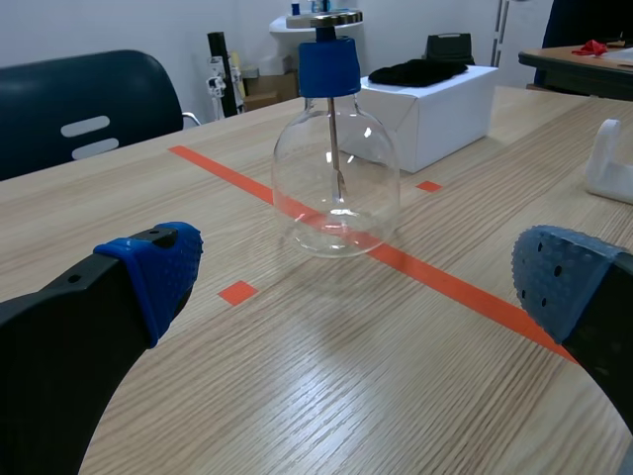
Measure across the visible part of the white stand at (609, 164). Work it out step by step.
Actual size ≈ 6.5 cm
Opposite edges: (609, 120), (609, 197)
Size in the image = 197 - 120 = 77 px
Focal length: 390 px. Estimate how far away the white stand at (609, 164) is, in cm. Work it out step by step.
Distance from the camera = focal length · actual size / size in the image = 390 · 6.5 / 77 = 32.9 cm
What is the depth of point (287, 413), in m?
0.18
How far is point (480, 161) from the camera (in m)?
0.42
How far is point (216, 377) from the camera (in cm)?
20.3
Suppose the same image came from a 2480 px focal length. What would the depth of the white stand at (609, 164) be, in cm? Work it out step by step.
Distance from the camera = focal length · actual size / size in the image = 2480 · 6.5 / 77 = 209.4 cm
